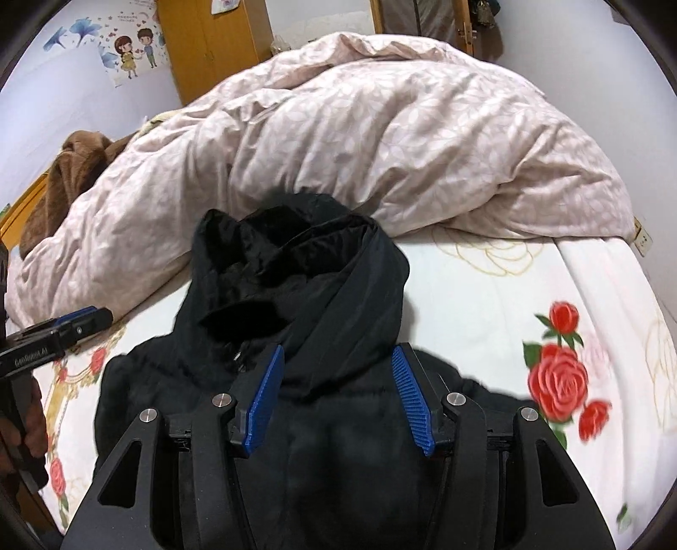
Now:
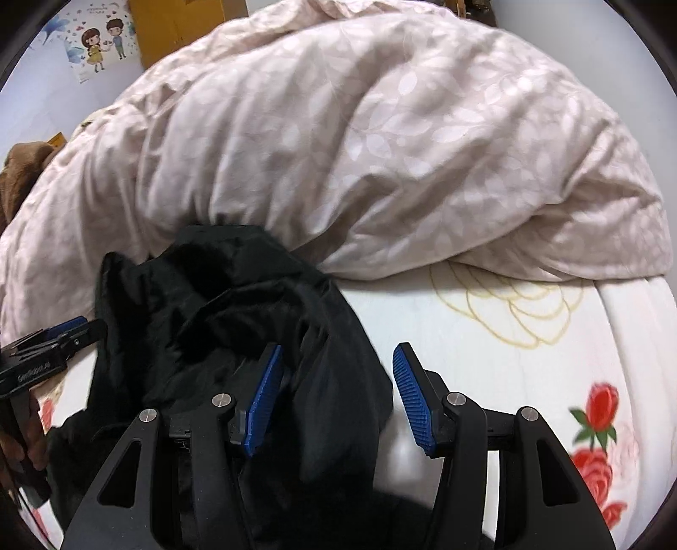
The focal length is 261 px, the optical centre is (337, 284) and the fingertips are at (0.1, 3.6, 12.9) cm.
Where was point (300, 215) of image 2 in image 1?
[352, 191]
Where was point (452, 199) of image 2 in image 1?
[439, 181]
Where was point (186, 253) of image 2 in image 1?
[276, 211]
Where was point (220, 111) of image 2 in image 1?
[307, 126]
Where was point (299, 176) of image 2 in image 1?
[353, 167]
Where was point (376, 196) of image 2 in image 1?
[397, 180]
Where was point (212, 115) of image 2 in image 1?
[301, 128]
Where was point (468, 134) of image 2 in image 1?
[446, 144]
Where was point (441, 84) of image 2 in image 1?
[432, 116]
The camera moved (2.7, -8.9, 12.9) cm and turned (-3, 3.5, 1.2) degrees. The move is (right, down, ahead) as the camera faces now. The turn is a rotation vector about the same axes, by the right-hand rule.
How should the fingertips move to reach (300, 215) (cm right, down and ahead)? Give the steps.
In image 1: (352, 191)
Lens distortion: too large to triangulate
Depth by eye ≈ 19.6 cm
Right of the camera ≈ -2.9 cm
Down from the camera ≈ -5.3 cm
From the fingertips = (right, down, depth) - fingertips = (-2.9, -5.3, 19.6) - (0.1, 3.6, 12.9) = (-3.0, -8.9, 6.7) cm
Is that point where the fingertips would close? no
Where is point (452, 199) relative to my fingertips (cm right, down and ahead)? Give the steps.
In image 1: (439, 181)
Lens distortion: too large to triangulate
Depth by eye ≈ 17.0 cm
Right of the camera ≈ 8.4 cm
Down from the camera ≈ -6.2 cm
From the fingertips = (right, down, depth) - fingertips = (8.4, -6.2, 17.0) - (0.1, 3.6, 12.9) = (8.3, -9.8, 4.1) cm
Is that point where the fingertips would close? no
